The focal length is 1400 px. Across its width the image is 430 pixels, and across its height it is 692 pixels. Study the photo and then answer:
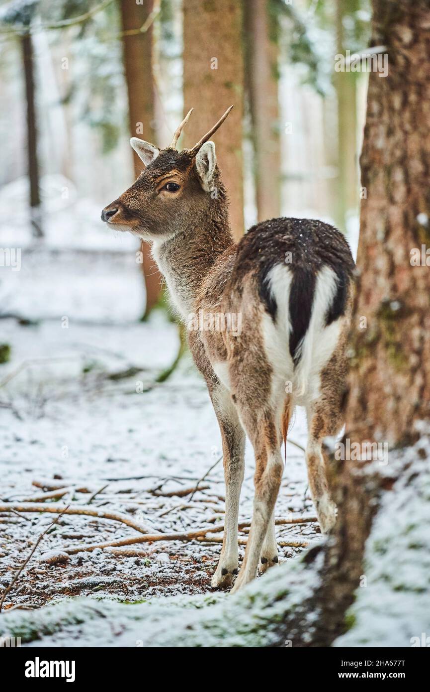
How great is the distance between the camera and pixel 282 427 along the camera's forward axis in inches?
317

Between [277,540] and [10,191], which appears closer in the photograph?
[277,540]

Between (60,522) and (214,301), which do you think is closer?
(214,301)

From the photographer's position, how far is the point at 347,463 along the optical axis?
5492 mm

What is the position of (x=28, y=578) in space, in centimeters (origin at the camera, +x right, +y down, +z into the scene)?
(-113, 141, 852)

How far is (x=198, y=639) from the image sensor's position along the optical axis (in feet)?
17.7

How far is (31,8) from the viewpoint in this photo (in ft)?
75.8

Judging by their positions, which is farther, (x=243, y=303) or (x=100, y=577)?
(x=100, y=577)

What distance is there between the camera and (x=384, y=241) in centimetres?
538

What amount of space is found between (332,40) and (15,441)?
87.9 feet

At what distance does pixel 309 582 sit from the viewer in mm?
5414

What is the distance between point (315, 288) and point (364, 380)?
44.0 inches

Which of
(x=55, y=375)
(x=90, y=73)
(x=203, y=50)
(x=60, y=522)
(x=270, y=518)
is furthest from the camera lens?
(x=90, y=73)

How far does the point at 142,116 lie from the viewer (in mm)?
23703

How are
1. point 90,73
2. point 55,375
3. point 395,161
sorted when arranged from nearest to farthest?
point 395,161
point 55,375
point 90,73

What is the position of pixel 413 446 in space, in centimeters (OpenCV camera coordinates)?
(75, 38, 527)

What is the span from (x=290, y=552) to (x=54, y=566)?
1511mm

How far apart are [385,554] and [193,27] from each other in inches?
459

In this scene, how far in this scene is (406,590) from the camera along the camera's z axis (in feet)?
15.9

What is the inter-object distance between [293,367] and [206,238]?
3.19m

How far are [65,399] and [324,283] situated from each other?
40.0ft

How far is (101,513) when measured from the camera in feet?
32.1

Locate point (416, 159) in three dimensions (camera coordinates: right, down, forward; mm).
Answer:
(758, -699, 5250)
